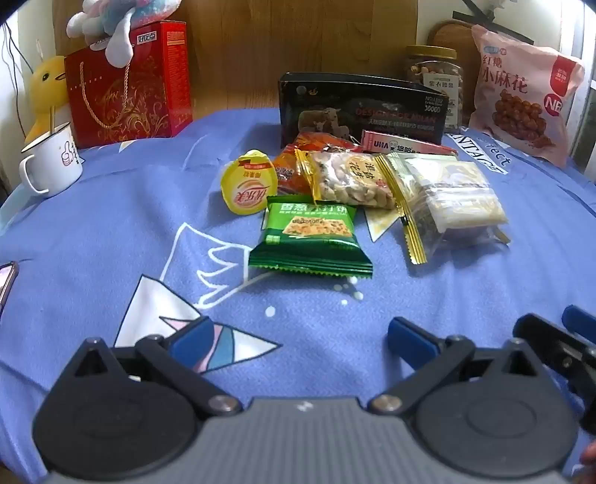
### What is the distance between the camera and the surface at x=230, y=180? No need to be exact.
approximately 20 centimetres

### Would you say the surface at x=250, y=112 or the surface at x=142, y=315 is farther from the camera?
the surface at x=250, y=112

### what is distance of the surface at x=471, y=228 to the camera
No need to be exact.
approximately 18 centimetres

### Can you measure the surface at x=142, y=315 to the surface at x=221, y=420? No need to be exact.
approximately 12 centimetres

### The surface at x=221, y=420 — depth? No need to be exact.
approximately 5 centimetres

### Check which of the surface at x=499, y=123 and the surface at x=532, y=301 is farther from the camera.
the surface at x=499, y=123

